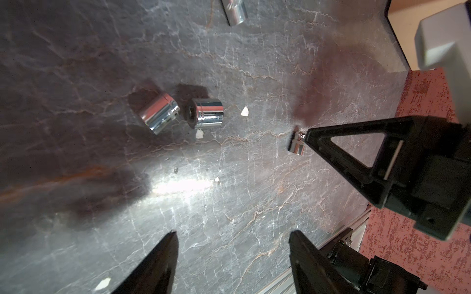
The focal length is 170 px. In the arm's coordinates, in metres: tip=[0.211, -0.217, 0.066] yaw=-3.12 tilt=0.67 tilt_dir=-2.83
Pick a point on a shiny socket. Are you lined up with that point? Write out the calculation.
Shiny socket: pixel (205, 110)
Spot straight below the gripper: (192, 194)
Error right in the image ≈ 0.006 m
Error up in the image ≈ 0.066 m
Image right, in the arm's axes = (cos(yaw), sin(yaw)) = (cos(-3.12), sin(-3.12)) = (-1.000, -0.022)
Image up, in the arm's axes = (-sin(yaw), cos(yaw)) = (0.022, -1.000)
Move = error right × image right + error up × image up = 0.006 × (-1.000, -0.022) + 0.066 × (0.022, -1.000) = (-0.005, -0.066) m
New position = tip + move = (0.211, -0.217) + (-0.005, -0.066) = (0.206, -0.283) m
Length of the move = √((-0.005)² + (-0.066)²) = 0.066 m
Lined up (within 0.02 m)? 0.066 ≥ 0.02, so no
